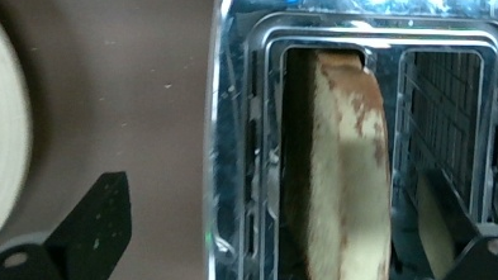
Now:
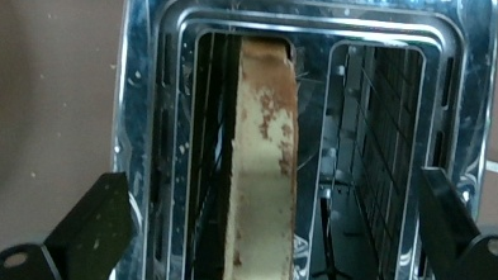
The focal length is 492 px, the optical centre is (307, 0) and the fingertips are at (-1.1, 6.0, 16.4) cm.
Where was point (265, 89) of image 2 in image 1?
[354, 94]
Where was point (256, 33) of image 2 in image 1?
[332, 46]
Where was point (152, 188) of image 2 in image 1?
[246, 190]
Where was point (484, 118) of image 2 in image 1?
out of view
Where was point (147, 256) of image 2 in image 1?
[243, 251]
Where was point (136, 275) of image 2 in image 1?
[233, 269]
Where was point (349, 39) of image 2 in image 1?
[415, 47]
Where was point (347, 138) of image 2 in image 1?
[398, 140]
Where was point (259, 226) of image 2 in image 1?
[362, 211]
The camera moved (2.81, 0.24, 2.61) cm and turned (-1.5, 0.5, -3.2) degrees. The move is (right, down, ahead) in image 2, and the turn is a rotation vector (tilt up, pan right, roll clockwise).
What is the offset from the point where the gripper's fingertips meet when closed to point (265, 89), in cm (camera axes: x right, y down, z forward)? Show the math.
In image 1: (354, 94)
Lens distortion: small
Corrected for the turn = (354, 94) rotated by (1.5, -0.5, 3.2) degrees = (345, 83)
Parallax in x = 345 - 265 = 80 px
Pixels from centre = 345 - 307 = 38 px
Depth = (focal length * move right - pixels from centre * move ahead) / parallax = (492 * 2.81 - 38 * 2.61) / 80 = (1382.52 - 99.18) / 80 = 1283.34 / 80 = 16.0 cm
Right of the camera = (x - centre x) * depth / focal length = (265 - 307) * 16.0 / 492 = -1.4 cm
Down from the camera = (y - centre y) * depth / focal length = (89 - 0) * 16.0 / 492 = 2.9 cm
From the fingertips = (right, down, depth) - fingertips = (-1.4, 2.9, 16.0) - (-1.1, 6.0, 16.4) = (-0.3, -3.1, -0.4) cm
Between the fingers? no
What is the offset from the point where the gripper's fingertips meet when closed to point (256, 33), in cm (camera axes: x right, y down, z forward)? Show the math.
In image 1: (332, 46)
Lens distortion: small
Corrected for the turn = (332, 46) rotated by (1.5, -0.5, 3.2) degrees = (325, 34)
Parallax in x = 325 - 256 = 69 px
Pixels from centre = 325 - 307 = 18 px
Depth = (focal length * move right - pixels from centre * move ahead) / parallax = (492 * 2.81 - 18 * 2.61) / 69 = (1382.52 - 46.98) / 69 = 1335.54 / 69 = 19.4 cm
Right of the camera = (x - centre x) * depth / focal length = (256 - 307) * 19.4 / 492 = -2.0 cm
Down from the camera = (y - centre y) * depth / focal length = (33 - 0) * 19.4 / 492 = 1.3 cm
From the fingertips = (right, down, depth) - fingertips = (-2.0, 1.3, 19.4) - (-1.1, 6.0, 16.4) = (-0.9, -4.7, 3.0) cm
Between the fingers? no
